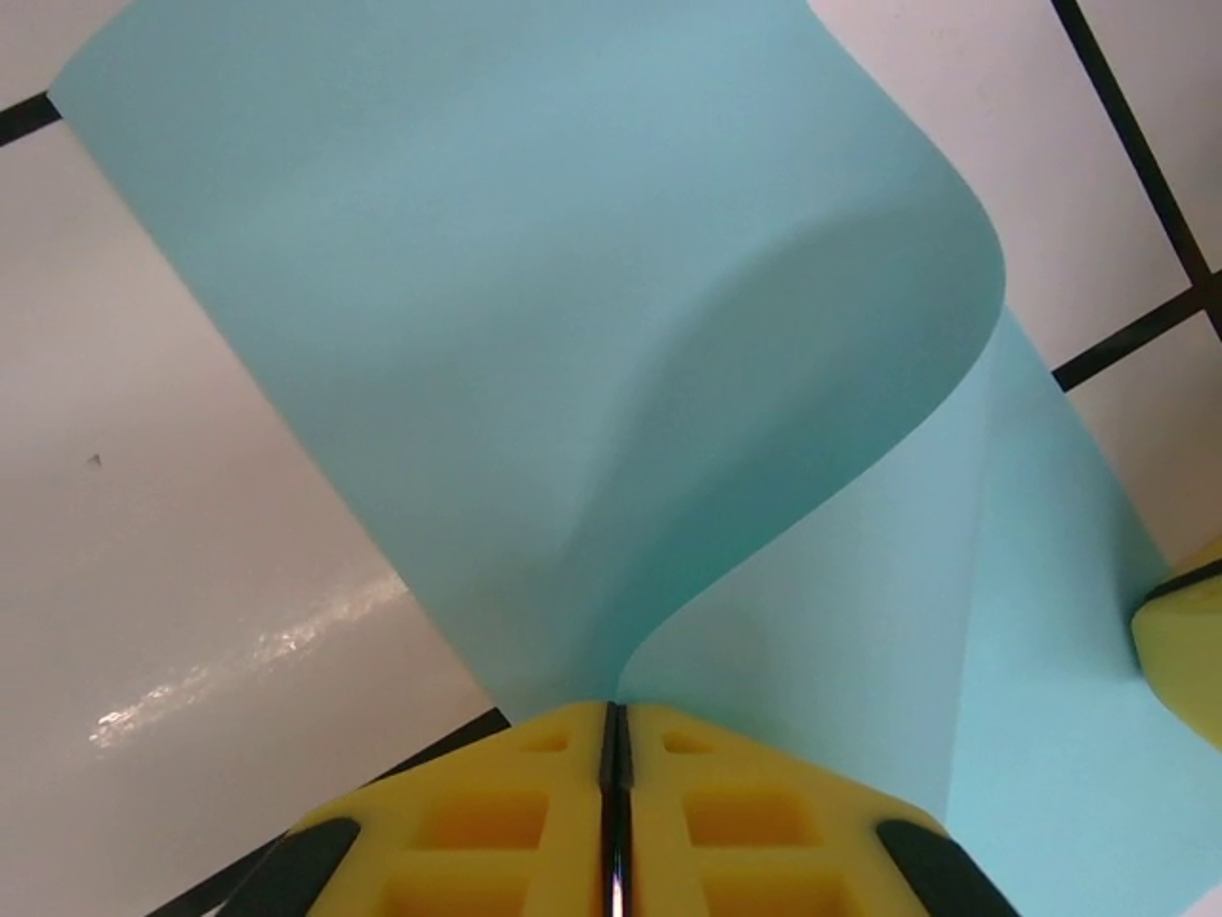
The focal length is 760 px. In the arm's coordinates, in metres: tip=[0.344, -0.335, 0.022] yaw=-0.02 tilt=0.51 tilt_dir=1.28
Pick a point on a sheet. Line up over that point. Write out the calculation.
Sheet: pixel (575, 344)
Where the gripper would land: (603, 705)
Gap right in the picture ≈ -0.004 m
Gap up in the picture ≈ 0.051 m
Picture right, in the arm's axes = (cos(yaw), sin(yaw)) = (cos(-0.02), sin(-0.02)) = (1.000, -0.020)
Picture up, in the arm's axes = (-sin(yaw), cos(yaw)) = (0.020, 1.000)
Move = gap right * picture right + gap up * picture up = -0.004 * (1.000, -0.020) + 0.051 * (0.020, 1.000) = (-0.003, 0.051) m
New position = tip + move = (0.344, -0.335) + (-0.003, 0.051) = (0.341, -0.284) m
Distance to move = sqrt((-0.003)^2 + 0.051^2) = 0.051 m
Lined up already (within 0.02 m)? 0.051 >= 0.02, so no
